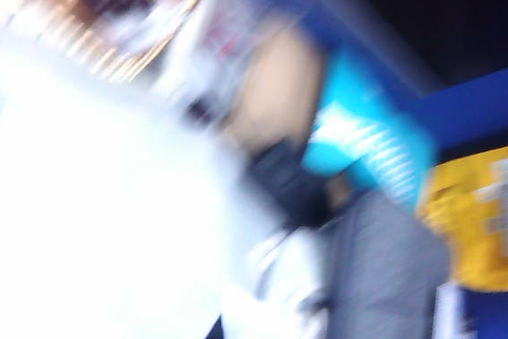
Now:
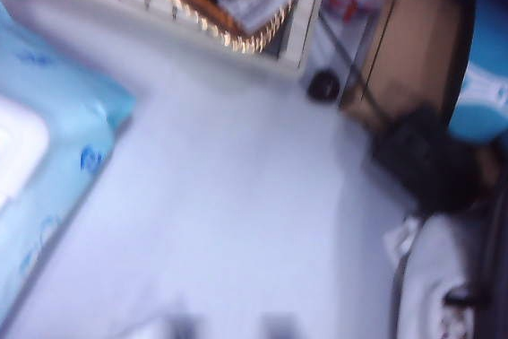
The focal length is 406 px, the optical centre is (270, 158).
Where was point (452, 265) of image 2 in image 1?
[305, 277]
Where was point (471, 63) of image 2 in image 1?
[327, 102]
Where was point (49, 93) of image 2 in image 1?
out of view
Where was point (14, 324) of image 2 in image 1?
out of view
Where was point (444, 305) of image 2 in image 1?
[297, 313]
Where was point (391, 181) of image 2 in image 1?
[259, 202]
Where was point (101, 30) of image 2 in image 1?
out of view
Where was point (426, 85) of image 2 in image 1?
[291, 119]
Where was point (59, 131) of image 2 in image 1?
out of view
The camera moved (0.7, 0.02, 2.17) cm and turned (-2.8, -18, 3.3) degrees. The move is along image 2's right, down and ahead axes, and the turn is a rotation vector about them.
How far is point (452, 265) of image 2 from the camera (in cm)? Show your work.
In image 1: (305, 277)
Lens distortion: small
Without the rotation = (305, 277) rotated by (2.8, 18, -3.3) degrees = (447, 258)
Shift in y = 258 - 265 = -7 px, too small to triangulate
Depth by eye: about 32.9 cm
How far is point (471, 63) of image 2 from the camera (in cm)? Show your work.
In image 1: (327, 102)
Lens distortion: small
Without the rotation = (327, 102) rotated by (2.8, 18, -3.3) degrees = (465, 67)
Shift in x = 465 - 471 = -6 px, too small to triangulate
Depth by eye: about 38.5 cm
